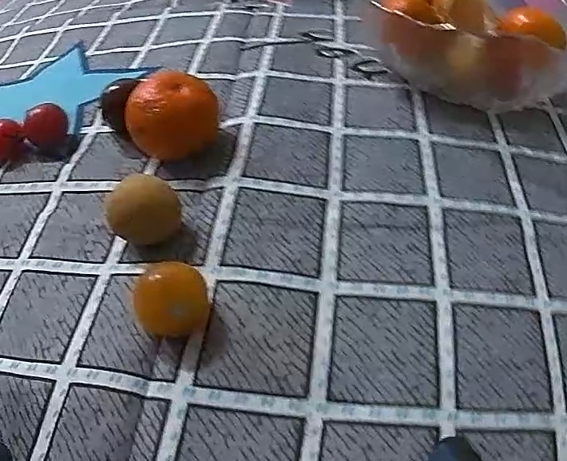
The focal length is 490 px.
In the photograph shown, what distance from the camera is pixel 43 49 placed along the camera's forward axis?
0.300 m

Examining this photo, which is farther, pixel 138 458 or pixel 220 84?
pixel 220 84

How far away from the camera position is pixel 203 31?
0.946ft

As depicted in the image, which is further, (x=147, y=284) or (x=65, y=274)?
(x=65, y=274)

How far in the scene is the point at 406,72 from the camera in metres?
0.232

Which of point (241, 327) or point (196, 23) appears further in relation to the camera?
point (196, 23)

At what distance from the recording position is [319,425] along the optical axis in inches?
5.04

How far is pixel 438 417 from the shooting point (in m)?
0.128

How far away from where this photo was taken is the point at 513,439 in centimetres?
12.3

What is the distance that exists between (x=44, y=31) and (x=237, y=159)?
0.232 m

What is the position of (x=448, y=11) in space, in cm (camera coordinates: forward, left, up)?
(21.4, -8.2, 10.8)

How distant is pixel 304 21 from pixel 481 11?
12.7 cm

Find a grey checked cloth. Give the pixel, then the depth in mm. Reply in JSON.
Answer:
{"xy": [390, 269], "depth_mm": 164}

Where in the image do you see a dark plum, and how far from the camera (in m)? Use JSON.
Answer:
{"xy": [115, 101], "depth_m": 0.205}

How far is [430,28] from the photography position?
0.198 meters

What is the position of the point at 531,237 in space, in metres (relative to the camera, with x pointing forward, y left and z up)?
(0.174, -0.096, 0.000)

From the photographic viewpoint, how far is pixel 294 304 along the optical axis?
15.5cm

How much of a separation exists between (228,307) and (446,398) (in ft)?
0.240

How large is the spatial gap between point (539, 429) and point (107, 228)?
0.165m
